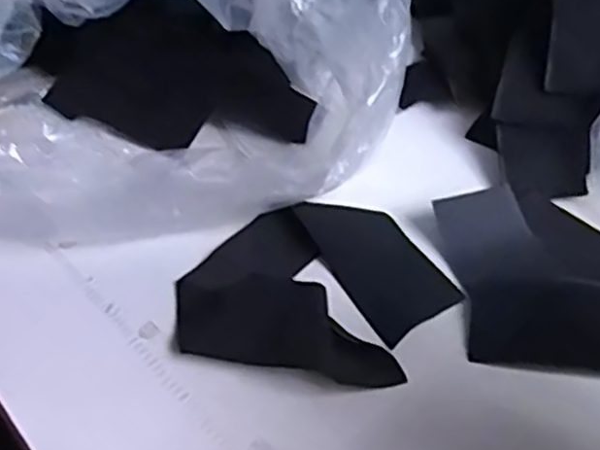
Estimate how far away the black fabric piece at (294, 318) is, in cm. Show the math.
Edge pixels: (196, 266), (441, 313)
Actual span ≈ 14.0 cm
Span in pixels = sqrt((441 - 196)^2 + (313 - 266)^2) = 249 px
Focal length ≈ 720 px
Distance from the camera = focal length * actual span / span in pixels = 720 * 14.0 / 249 = 40.5 cm
